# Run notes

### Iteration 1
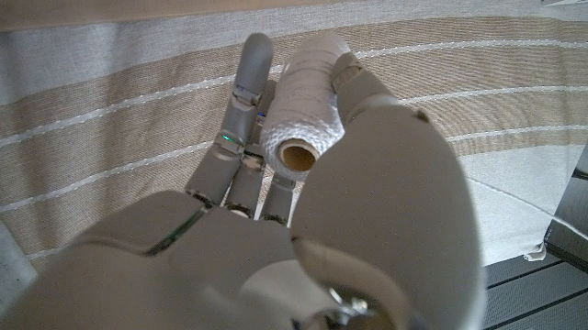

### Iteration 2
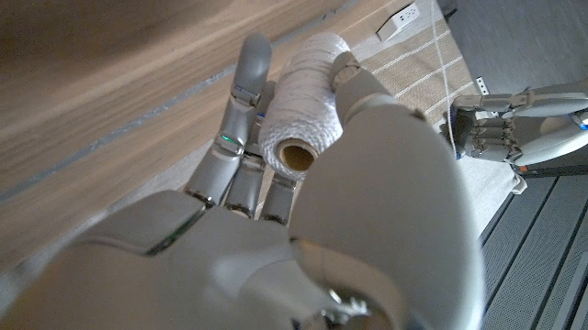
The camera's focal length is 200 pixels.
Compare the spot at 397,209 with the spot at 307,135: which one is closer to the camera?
the spot at 397,209
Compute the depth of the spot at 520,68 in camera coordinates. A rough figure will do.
1.44 m
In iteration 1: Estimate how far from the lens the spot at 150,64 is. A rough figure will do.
0.36 m
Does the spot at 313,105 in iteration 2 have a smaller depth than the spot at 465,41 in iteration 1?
yes
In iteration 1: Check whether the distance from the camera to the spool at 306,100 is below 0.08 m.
no
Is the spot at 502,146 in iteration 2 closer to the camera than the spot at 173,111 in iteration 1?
yes
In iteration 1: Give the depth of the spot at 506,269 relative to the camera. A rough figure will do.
1.37 m
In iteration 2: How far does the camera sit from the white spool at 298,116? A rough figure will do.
0.10 m
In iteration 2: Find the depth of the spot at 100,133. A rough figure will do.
0.24 m
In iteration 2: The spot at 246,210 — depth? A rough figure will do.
0.11 m
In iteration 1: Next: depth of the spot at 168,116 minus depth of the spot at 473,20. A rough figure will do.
-0.08 m
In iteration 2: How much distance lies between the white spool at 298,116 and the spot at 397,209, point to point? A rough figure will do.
0.07 m
